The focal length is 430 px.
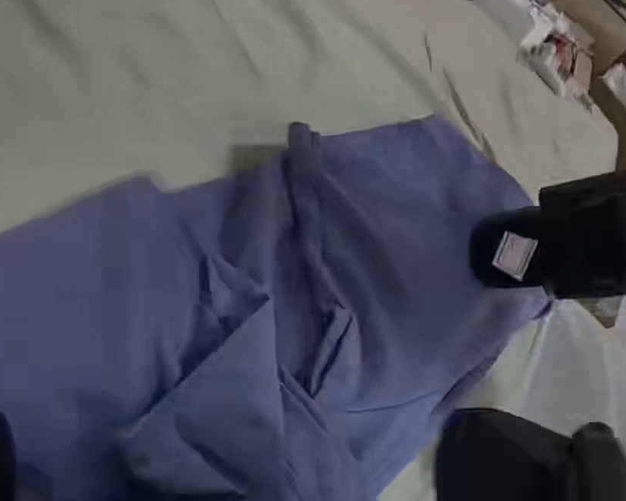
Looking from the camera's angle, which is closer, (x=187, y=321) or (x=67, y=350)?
(x=67, y=350)

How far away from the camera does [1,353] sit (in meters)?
0.125

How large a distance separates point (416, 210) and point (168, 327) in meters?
0.146

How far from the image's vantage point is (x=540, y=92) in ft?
2.139

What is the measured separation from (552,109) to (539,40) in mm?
357

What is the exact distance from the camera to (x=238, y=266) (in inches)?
7.24

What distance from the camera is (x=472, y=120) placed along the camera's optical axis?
1.379 ft

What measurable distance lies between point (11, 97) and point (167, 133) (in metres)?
0.089

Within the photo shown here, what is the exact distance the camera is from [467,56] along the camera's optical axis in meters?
0.540

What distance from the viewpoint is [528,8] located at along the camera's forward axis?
2.615 feet

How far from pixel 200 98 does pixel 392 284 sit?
0.155m

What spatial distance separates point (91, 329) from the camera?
147mm

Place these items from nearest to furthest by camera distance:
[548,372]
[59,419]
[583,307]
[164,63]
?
[59,419]
[164,63]
[548,372]
[583,307]

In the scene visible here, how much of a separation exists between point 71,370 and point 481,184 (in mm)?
265

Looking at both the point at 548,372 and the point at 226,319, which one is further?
the point at 548,372

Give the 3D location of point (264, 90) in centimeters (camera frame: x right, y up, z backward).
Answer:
(-3.0, 10.8, -27.8)

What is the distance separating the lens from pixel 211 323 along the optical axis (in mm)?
169

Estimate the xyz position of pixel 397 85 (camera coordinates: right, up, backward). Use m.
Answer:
(0.081, 0.148, -0.376)

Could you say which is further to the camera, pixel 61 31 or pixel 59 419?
pixel 61 31

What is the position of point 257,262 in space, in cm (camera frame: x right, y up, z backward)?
(-2.4, -0.5, -18.6)

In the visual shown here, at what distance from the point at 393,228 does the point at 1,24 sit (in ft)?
0.875

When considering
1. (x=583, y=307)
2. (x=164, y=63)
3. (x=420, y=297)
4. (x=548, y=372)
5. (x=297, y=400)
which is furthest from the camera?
(x=583, y=307)

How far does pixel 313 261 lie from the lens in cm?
19.3
